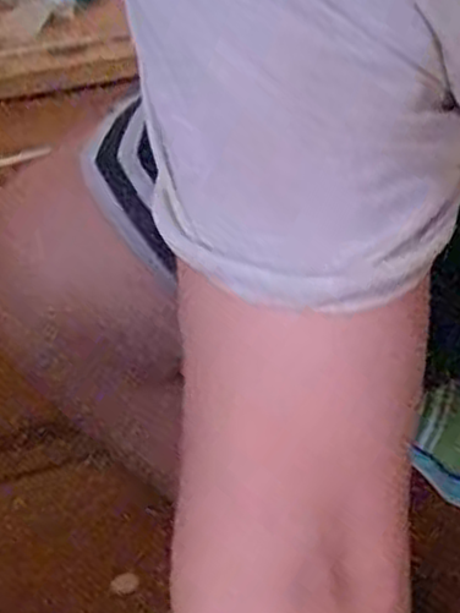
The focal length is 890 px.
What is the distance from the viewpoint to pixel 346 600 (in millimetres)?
270

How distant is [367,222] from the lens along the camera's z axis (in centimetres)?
25.6

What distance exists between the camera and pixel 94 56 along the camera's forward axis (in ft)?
2.813

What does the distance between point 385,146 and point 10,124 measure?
1.932 ft

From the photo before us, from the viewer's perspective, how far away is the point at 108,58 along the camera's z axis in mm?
868

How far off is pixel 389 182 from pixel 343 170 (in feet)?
0.046

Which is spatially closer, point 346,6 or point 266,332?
point 346,6

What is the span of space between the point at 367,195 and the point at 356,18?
0.145 feet

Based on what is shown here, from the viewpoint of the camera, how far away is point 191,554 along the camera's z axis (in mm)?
277

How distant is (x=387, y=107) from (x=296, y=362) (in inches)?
2.92

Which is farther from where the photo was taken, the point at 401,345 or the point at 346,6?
the point at 401,345

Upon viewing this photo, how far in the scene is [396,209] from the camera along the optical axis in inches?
10.14

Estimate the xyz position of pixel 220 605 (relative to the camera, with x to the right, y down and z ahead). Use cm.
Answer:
(-0.3, 9.3, 26.9)

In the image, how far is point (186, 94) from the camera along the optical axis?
0.260 metres

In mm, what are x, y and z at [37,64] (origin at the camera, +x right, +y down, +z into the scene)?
(-169, -208, 816)

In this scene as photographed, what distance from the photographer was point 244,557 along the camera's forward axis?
10.54 inches

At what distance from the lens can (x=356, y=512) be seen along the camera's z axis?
26.9 centimetres

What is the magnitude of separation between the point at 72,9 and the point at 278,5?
0.824 m

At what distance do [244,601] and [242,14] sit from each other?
168mm

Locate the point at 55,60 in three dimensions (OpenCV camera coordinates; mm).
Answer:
(-155, -214, 829)
